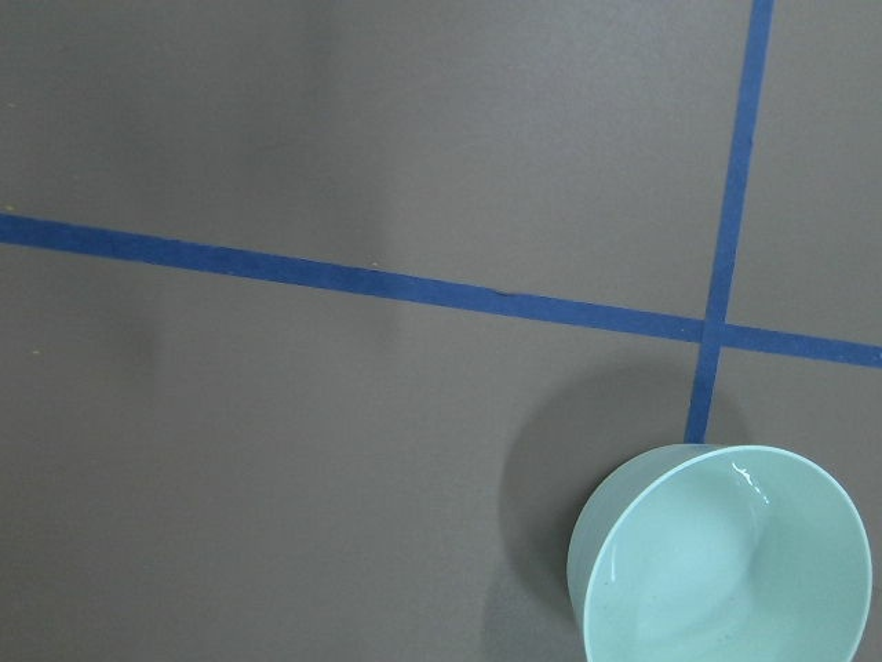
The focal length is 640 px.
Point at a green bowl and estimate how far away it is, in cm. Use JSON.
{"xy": [714, 552], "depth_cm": 27.5}
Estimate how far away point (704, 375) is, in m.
0.273
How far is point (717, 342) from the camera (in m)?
0.272
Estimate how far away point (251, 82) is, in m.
0.231
